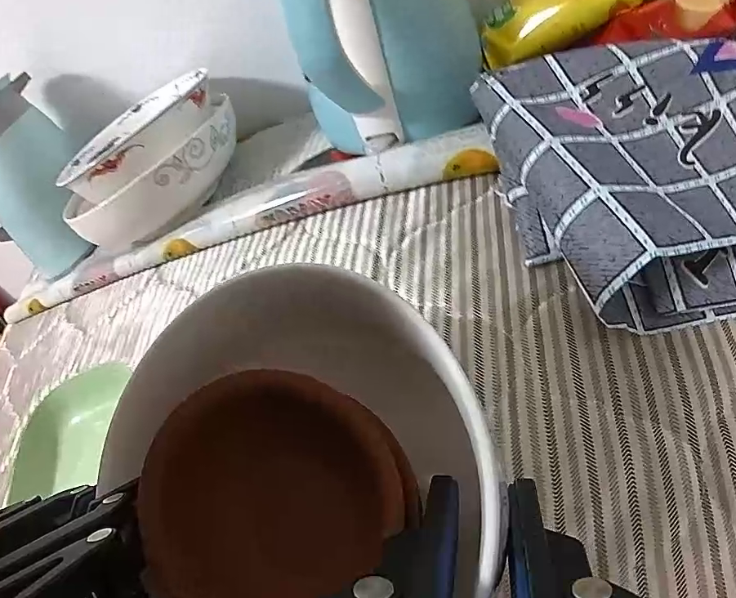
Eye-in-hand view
the surface at column 603, row 83 depth:
10.0 inches.
the surface at column 387, row 278 depth (from camera):
12.1 inches.
the surface at column 98, row 207 camera depth:
14.8 inches.
the surface at column 126, row 540 vs the surface at column 246, row 256 farther:
The surface at column 246, row 256.
